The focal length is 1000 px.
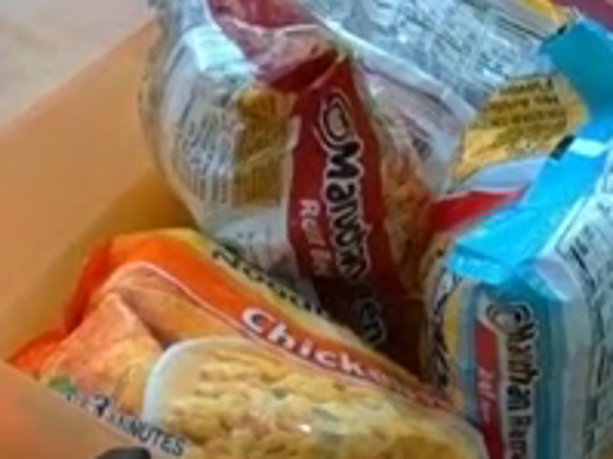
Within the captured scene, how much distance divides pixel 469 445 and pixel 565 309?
0.140 ft

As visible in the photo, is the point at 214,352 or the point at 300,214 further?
the point at 300,214

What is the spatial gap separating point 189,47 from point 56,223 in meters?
0.055

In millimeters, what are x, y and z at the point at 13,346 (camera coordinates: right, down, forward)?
(-67, 27, 231)

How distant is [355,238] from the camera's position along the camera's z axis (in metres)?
0.264

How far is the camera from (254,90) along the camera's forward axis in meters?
0.244

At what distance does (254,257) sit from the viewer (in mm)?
264

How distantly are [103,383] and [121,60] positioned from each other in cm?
9.6

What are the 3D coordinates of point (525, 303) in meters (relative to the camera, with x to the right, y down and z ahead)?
(0.045, 0.015, 0.203)

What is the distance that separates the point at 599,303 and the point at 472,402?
3.8 centimetres

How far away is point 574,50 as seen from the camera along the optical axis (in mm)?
265

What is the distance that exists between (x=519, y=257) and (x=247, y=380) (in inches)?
2.48

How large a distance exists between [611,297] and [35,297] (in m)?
0.134

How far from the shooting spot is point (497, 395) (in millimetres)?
224

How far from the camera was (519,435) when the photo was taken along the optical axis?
0.231 meters

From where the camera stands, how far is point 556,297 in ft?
0.672

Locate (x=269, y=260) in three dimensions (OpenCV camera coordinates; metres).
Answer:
(-0.009, 0.009, 0.264)

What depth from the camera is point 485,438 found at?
234mm

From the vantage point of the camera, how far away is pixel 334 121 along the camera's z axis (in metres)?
0.244
